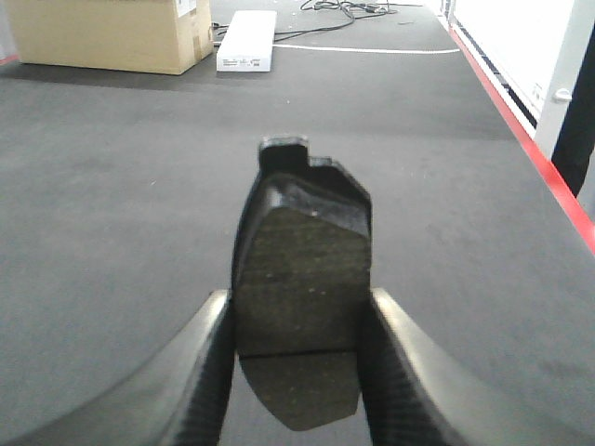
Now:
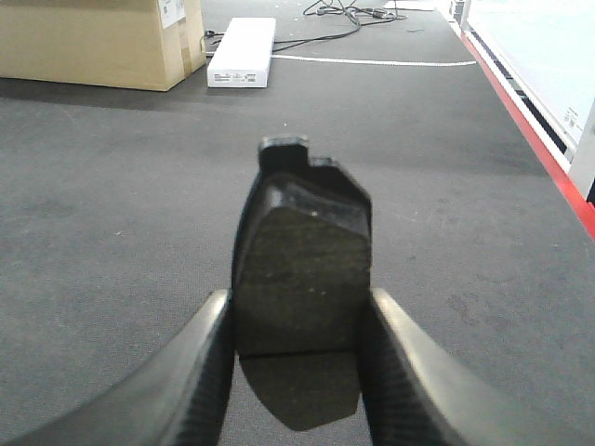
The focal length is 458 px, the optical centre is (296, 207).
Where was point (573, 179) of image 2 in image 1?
[538, 143]
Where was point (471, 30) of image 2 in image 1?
[458, 23]
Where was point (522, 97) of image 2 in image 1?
[499, 78]
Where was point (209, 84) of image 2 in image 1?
[218, 68]
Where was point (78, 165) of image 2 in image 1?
[110, 133]
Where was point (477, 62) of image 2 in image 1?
[461, 50]
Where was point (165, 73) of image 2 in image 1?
[179, 59]
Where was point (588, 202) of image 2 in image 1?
[552, 162]
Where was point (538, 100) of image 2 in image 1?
[512, 80]
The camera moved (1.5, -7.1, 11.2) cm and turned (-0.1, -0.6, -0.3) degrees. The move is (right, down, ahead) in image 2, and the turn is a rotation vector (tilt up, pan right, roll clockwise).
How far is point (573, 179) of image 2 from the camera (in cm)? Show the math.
Same point in image 1: (538, 143)
Lens distortion: small
Without the rotation = (538, 143) rotated by (0.1, 0.6, 0.3) degrees = (545, 143)
Shift in y = 143 - 179 = -36 px
Pixels from centre = 143 - 207 = -64 px
Depth = (focal length * move down - pixels from centre * move ahead) / shift = (458 * (-7.1) - (-64) * 11.2) / (-36) = (-3251.8 - (-716.8)) / (-36) = -2535 / (-36) = 70.4 cm
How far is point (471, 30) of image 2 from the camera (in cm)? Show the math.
Same point in image 1: (458, 23)
Lens distortion: small
Without the rotation = (458, 23) rotated by (0.1, 0.6, 0.3) degrees = (465, 22)
Shift in y = 22 - 30 = -8 px, too small to triangulate
Depth ≈ 162.0 cm
